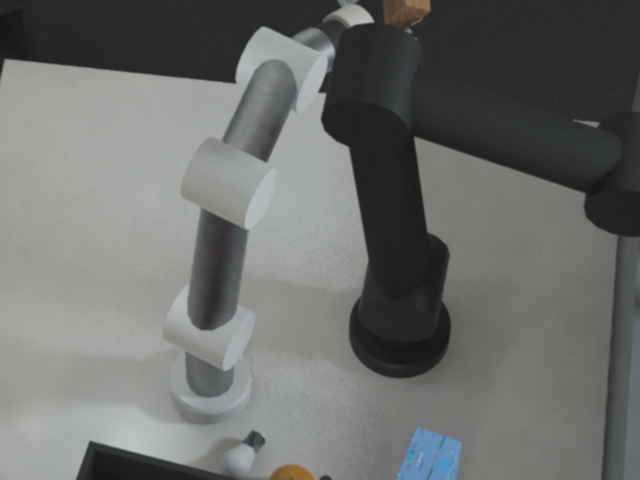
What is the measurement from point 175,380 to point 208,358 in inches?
5.96

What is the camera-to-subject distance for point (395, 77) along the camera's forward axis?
127.51 inches

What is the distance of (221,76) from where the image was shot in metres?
4.737

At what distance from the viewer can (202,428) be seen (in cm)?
369.6

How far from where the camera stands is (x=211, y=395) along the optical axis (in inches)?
144.74

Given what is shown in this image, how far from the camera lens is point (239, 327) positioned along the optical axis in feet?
11.614

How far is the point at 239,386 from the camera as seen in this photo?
145.31 inches

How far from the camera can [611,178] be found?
3313mm

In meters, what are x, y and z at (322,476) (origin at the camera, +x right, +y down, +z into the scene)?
(0.003, 0.313, 3.639)

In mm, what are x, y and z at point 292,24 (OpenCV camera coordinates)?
(-48, -377, 4798)

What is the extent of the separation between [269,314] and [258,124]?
1.425 feet

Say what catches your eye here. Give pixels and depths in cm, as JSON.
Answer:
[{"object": "bulb", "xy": [242, 456], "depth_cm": 363.1}]

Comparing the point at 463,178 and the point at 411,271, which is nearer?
the point at 411,271

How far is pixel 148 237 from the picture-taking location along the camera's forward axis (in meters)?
3.851

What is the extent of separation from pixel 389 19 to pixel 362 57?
0.504m

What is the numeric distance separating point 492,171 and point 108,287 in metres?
0.575

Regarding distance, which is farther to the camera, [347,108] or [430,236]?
[430,236]

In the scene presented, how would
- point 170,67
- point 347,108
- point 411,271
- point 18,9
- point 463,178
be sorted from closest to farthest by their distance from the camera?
point 347,108 < point 411,271 < point 463,178 < point 18,9 < point 170,67
